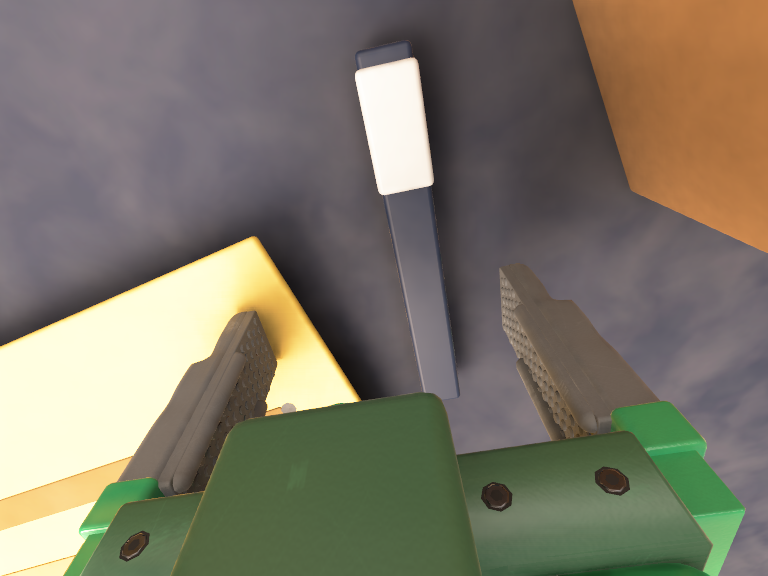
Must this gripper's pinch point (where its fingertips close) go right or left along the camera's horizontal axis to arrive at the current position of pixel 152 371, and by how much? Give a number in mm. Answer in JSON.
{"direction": "left", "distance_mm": 100}

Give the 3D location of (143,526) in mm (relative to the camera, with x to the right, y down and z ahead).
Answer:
(-42, 42, 69)

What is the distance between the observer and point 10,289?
0.174 metres

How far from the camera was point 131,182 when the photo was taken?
0.153 metres

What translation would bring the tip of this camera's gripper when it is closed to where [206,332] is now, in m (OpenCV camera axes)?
(-0.072, 0.006, 0.004)

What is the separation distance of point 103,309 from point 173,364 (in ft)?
0.114

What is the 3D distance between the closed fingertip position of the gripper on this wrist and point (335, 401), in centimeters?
5.1

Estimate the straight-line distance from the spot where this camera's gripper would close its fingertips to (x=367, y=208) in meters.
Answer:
0.045

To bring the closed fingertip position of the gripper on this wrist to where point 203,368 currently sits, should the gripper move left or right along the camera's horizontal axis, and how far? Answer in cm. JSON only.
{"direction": "left", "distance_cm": 5.6}

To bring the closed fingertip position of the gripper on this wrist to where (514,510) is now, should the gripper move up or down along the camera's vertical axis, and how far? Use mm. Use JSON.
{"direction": "down", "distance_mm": 22}

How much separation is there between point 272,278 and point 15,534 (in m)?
0.249

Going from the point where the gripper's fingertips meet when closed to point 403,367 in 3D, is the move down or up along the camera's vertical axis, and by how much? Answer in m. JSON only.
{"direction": "down", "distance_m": 0.029}

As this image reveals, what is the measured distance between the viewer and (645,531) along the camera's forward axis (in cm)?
5.4

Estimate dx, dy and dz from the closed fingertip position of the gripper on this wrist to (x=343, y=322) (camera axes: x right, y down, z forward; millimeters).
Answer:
(-18, 4, 30)

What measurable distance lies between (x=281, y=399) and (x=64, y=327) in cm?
9.3

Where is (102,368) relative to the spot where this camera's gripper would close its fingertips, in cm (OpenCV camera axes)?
(-12.2, 2.3, 1.3)

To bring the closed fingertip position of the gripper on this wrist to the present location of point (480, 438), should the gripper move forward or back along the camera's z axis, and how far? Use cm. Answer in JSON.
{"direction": "forward", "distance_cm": 7.1}

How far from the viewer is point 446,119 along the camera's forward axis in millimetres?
145

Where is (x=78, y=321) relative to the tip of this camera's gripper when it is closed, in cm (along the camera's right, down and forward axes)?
(-12.3, 0.2, 0.1)

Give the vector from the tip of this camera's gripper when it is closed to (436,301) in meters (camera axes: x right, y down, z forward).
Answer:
(0.023, -0.006, 0.004)
